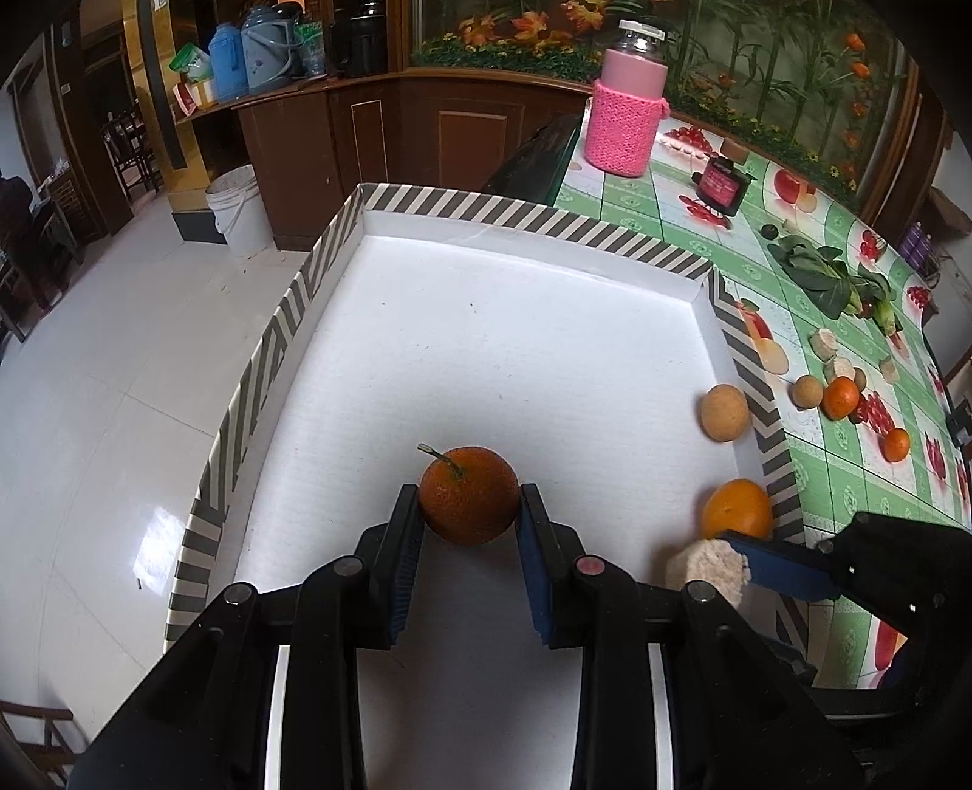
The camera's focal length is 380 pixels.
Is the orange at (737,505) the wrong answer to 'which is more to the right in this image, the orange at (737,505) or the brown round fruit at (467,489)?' no
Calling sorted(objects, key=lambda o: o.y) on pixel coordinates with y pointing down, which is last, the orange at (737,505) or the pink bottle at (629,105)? the orange
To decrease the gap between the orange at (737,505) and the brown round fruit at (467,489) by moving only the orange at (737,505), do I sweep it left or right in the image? left
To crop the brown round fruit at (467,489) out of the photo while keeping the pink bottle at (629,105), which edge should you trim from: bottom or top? bottom
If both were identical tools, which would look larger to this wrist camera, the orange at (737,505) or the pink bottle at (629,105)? the orange
